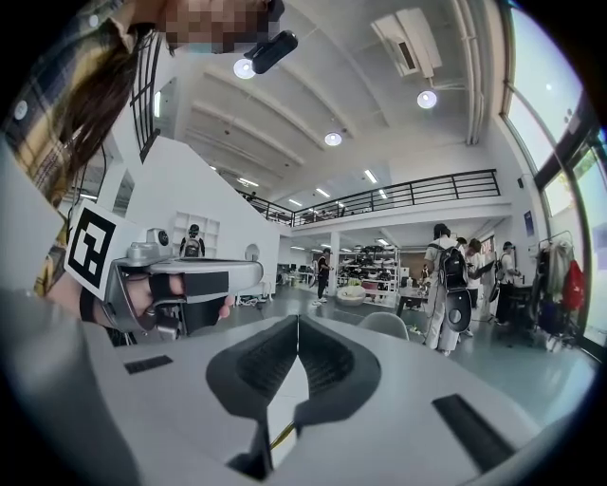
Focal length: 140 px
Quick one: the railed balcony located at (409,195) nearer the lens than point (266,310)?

No.

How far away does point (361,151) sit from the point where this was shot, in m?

Around 4.59 m.

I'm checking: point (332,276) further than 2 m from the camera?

Yes.

